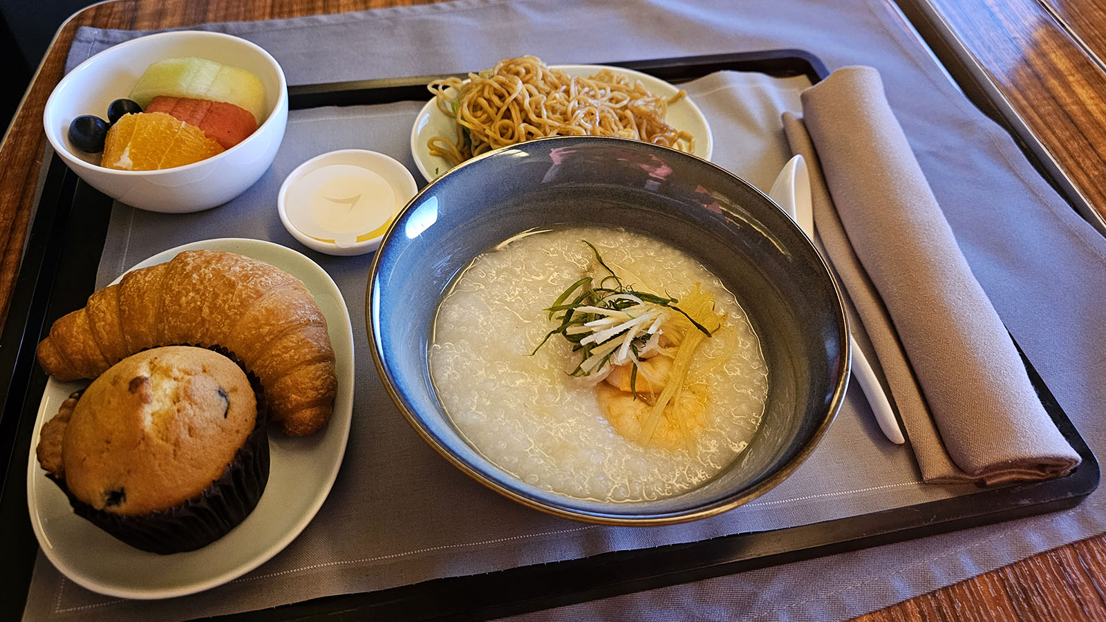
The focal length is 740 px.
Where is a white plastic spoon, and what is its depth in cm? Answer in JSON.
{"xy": [803, 217], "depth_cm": 33.6}
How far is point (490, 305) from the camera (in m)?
0.269
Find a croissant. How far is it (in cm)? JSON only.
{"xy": [208, 321], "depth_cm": 25.3}
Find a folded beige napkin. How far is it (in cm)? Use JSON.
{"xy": [919, 296], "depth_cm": 29.1}
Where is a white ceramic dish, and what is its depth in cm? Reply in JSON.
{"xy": [272, 511], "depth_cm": 24.2}
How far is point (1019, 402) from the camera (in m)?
0.263
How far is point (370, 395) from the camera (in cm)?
27.8
